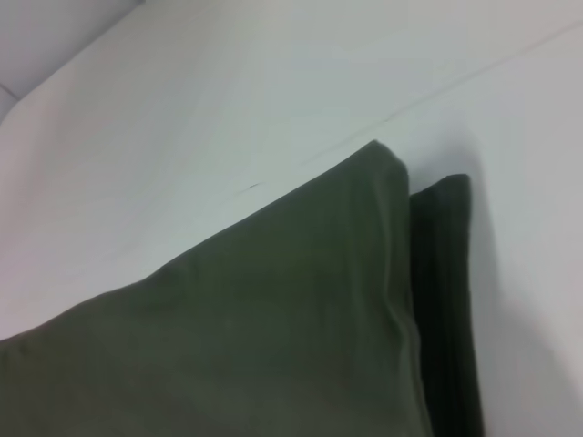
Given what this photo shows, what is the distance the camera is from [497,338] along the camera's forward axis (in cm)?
23.6

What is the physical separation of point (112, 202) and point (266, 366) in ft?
1.07

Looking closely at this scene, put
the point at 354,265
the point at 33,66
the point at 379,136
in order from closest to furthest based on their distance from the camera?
the point at 354,265, the point at 379,136, the point at 33,66

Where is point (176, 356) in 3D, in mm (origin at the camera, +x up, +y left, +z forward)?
(-87, 77, 353)

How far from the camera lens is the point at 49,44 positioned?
1.02 m

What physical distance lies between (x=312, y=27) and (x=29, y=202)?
448 millimetres

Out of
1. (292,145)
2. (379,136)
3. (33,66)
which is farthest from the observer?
(33,66)

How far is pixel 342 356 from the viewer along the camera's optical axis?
0.27 metres

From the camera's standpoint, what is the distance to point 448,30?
378mm

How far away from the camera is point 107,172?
616 mm

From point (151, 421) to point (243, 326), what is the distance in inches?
3.24

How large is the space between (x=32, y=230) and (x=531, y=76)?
56.9 cm

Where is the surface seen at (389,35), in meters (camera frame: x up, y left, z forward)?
(0.140, -0.070, 0.420)

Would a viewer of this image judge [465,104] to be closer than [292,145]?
Yes

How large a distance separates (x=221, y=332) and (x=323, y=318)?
7.7 centimetres

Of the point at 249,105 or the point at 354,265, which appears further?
the point at 249,105

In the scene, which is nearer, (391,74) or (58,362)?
(391,74)

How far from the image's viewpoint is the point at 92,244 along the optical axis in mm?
533

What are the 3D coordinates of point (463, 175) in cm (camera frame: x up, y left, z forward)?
(2.4, -8.9, 29.7)

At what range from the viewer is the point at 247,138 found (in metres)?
0.47

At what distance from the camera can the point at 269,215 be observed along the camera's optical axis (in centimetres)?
36.8

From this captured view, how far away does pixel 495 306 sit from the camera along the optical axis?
24.5cm

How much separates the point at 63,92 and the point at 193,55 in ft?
1.26
